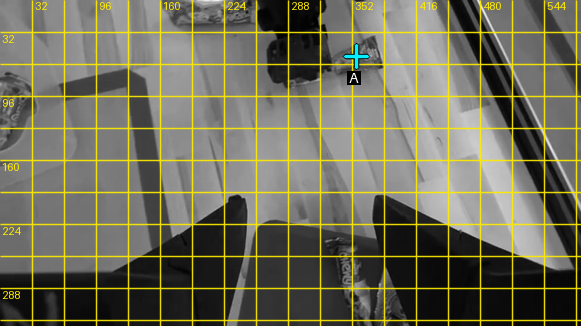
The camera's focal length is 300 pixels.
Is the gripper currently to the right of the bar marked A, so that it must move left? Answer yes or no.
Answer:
no
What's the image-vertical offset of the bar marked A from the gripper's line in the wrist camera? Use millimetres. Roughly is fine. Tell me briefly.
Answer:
You need 50 millimeters up.
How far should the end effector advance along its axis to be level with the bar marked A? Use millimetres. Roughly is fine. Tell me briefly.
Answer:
That'd be 290 millimeters.
